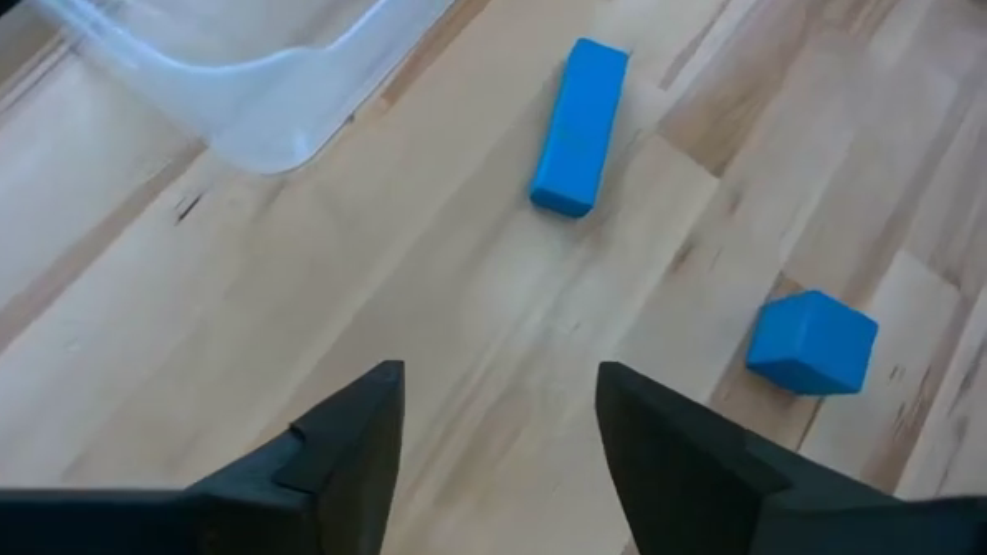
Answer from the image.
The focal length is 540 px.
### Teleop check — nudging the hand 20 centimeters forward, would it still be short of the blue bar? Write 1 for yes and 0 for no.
0

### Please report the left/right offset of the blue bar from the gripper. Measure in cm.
3.8 centimeters right

